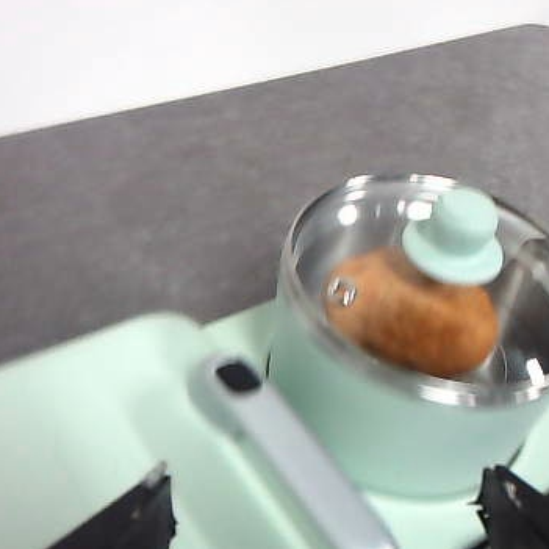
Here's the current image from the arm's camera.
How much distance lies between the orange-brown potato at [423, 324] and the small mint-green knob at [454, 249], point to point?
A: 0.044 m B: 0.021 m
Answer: A
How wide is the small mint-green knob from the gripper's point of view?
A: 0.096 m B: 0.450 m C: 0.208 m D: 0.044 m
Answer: D
